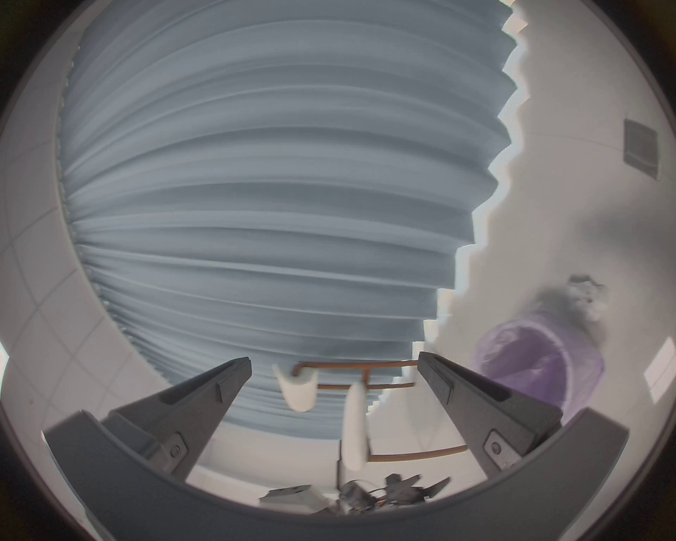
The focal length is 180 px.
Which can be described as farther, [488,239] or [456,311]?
[456,311]

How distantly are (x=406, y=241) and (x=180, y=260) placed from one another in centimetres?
95.4

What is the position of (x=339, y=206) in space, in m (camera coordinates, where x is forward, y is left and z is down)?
(0.554, -0.008, -0.200)

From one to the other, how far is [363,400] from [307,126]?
958 mm

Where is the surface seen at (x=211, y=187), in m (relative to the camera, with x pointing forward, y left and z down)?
(0.514, 0.429, -0.281)

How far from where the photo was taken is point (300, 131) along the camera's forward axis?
0.423 meters

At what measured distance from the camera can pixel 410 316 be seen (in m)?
0.818

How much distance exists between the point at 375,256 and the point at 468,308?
453mm

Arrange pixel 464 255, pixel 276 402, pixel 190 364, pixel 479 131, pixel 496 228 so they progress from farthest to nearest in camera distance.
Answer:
pixel 276 402 > pixel 190 364 > pixel 464 255 > pixel 496 228 > pixel 479 131

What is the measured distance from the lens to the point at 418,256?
721 mm

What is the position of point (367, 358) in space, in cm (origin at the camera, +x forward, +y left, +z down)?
(100.2, -18.1, 51.7)

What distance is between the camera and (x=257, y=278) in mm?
751

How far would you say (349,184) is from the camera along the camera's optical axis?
55.6 cm

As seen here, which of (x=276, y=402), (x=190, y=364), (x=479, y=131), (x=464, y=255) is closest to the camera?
(x=479, y=131)

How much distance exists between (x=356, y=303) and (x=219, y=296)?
63.2 centimetres

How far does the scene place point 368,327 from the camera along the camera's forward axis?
89.3 cm

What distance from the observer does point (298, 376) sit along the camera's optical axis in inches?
24.56

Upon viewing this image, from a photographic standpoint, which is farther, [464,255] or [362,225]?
[464,255]

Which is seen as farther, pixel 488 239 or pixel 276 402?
pixel 276 402

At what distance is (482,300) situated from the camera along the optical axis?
569 millimetres

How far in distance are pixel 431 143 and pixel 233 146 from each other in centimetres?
61.1

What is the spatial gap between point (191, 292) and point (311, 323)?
612 mm

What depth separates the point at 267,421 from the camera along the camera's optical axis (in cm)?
149.2
